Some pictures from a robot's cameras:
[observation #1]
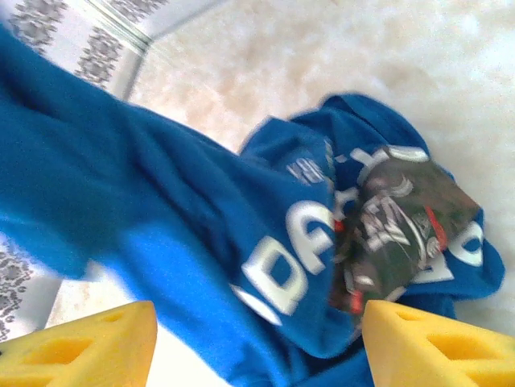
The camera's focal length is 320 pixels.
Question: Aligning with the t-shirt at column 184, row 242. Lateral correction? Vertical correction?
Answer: Translate 1.2 inches to the left and 0.0 inches up.

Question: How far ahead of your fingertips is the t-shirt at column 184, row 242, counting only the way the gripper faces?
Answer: Something like 1.5 inches.

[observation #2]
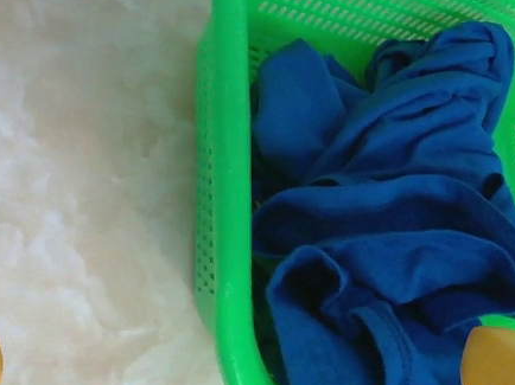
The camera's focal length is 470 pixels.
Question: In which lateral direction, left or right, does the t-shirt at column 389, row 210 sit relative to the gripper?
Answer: Right, I think.

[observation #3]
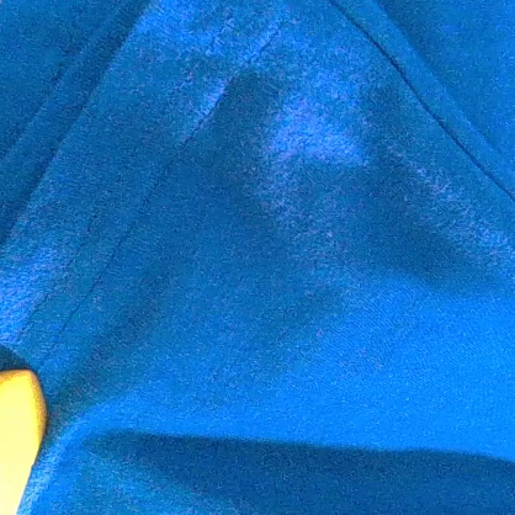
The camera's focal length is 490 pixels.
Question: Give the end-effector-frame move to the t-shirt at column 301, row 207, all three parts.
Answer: You'd move 0.1 inches to the right, 1.2 inches up and 1.0 inches forward.

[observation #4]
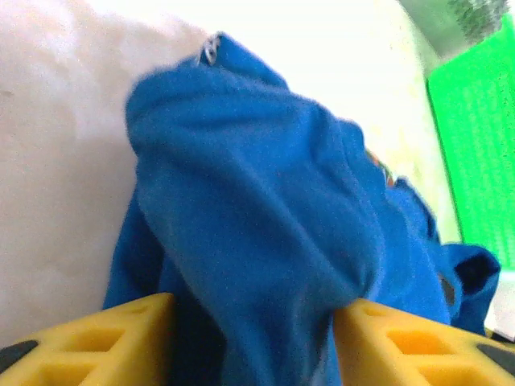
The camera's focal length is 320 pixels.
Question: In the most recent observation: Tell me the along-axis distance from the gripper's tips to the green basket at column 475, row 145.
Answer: Roughly 12.6 inches ahead of the tips.

